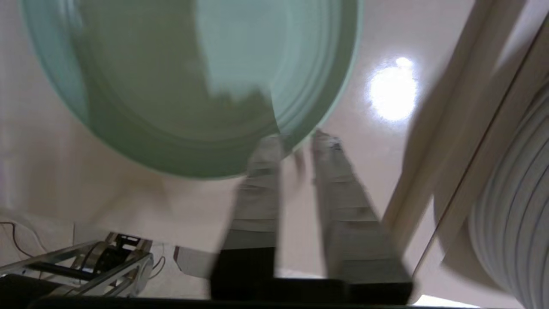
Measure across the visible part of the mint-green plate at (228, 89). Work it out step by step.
Actual span ≈ 18.7 cm
Opposite edges: (55, 89), (342, 89)
Span in the image = 342 − 55 = 287 px
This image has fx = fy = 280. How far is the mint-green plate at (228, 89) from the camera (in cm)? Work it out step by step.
Distance from the camera = focal length × actual span ÷ span in the image = 280 × 18.7 ÷ 287 = 18.2 cm
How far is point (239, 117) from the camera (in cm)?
19.7
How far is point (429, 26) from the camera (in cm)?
17.4
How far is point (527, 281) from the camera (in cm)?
14.4
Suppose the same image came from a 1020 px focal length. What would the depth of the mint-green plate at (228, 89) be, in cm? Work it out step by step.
Distance from the camera = focal length × actual span ÷ span in the image = 1020 × 18.7 ÷ 287 = 66.5 cm
